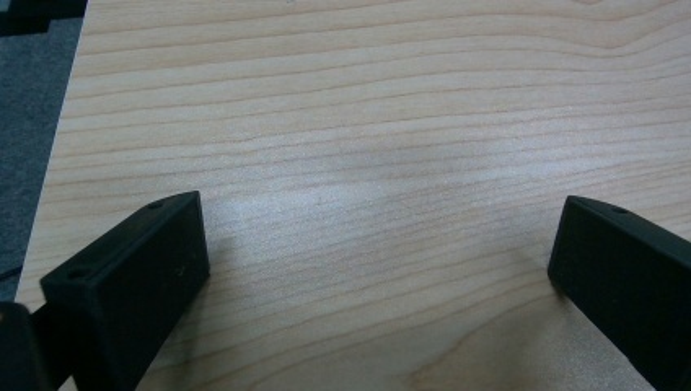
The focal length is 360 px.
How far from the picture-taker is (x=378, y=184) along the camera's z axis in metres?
0.111

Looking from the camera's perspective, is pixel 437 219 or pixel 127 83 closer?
pixel 437 219

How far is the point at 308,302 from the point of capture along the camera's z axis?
9.7 centimetres

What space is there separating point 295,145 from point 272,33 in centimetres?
5.3

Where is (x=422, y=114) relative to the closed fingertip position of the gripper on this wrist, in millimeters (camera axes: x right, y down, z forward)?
(17, -35, 8)

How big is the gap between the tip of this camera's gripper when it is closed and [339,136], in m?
0.030

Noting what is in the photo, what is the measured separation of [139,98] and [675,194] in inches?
7.10

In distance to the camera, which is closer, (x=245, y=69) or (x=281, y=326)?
(x=281, y=326)

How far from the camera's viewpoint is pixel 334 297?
0.097 meters

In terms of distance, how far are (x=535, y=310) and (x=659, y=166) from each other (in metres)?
0.066

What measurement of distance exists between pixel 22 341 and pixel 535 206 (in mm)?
119

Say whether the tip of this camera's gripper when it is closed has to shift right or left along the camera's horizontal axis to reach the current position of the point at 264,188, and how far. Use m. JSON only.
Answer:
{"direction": "left", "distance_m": 0.035}

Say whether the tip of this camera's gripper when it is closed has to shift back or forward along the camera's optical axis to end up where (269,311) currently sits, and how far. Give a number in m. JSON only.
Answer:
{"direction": "back", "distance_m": 0.018}

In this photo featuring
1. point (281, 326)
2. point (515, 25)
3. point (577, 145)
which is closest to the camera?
point (281, 326)

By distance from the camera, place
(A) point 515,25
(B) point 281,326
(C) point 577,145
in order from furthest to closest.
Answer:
(A) point 515,25 > (C) point 577,145 > (B) point 281,326

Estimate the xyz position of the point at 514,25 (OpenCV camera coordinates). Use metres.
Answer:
(0.067, -0.068, 0.139)

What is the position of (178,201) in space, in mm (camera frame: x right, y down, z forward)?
(-35, 1, 75)

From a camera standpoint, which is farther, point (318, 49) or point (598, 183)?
point (318, 49)

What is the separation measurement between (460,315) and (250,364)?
2.23 inches

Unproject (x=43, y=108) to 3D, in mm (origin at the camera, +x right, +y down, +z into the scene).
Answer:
(-758, -219, 879)

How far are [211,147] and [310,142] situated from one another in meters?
0.033

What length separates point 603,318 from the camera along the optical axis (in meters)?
0.069

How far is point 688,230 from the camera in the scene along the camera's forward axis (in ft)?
0.340

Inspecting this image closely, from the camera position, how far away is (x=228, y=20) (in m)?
0.142

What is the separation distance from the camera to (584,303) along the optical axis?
0.074 m

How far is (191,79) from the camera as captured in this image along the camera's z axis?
0.130 metres

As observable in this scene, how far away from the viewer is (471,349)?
91mm
